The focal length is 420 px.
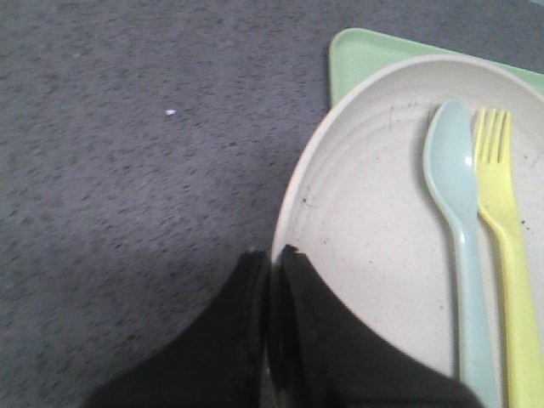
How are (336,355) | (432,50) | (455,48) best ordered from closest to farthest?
(336,355) → (432,50) → (455,48)

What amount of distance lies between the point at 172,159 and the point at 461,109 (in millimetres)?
174

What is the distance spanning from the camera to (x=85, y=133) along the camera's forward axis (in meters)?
0.265

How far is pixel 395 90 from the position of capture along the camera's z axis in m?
0.181

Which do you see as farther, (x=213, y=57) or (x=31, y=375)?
(x=213, y=57)

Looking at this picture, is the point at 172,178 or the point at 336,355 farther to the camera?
the point at 172,178

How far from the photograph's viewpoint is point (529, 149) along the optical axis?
0.213 meters

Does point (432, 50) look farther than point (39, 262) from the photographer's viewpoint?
Yes

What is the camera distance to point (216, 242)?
0.259 m

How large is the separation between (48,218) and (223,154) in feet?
0.372

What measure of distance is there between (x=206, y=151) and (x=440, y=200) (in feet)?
0.516

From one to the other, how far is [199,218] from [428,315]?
145 millimetres

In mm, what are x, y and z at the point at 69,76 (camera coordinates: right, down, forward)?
(-135, -72, 279)

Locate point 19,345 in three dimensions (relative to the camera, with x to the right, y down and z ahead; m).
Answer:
(-0.123, 0.078, 0.205)

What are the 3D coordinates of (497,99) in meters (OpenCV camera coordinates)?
(0.110, -0.042, 0.205)

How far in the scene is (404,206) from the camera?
18.6 cm

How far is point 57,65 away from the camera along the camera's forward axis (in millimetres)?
280

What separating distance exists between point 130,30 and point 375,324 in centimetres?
26.8

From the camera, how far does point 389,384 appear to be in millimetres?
59

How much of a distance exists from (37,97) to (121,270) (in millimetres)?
125

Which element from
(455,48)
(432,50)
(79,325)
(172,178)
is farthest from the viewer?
(455,48)

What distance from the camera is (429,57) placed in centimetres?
17.6

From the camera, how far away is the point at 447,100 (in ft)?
0.648
